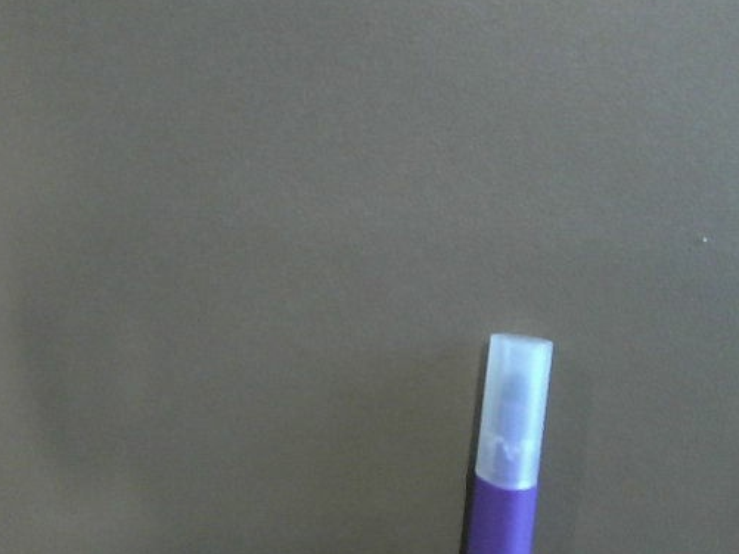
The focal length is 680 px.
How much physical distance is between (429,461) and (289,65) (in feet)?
0.354

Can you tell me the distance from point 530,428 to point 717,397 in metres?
0.053

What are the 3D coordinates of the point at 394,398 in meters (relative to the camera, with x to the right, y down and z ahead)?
(0.007, 0.032, 0.176)

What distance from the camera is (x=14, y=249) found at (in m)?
0.179

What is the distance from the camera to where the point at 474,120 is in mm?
173

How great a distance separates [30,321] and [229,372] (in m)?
0.052

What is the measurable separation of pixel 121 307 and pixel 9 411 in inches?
1.56

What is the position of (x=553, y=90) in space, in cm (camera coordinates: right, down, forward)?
(4.7, -4.8, 17.2)

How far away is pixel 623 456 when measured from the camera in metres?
0.174

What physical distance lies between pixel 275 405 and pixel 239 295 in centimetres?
3.0

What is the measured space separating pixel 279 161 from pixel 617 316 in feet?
0.314

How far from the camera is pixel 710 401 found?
0.173 metres

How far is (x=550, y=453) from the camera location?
175 millimetres

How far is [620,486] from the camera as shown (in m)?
0.175

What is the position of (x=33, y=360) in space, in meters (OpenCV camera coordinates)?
(-0.086, 0.021, 0.180)

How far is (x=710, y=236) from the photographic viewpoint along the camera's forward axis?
0.172 metres

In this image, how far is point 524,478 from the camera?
0.163 m

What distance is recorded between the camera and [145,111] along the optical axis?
0.176 m
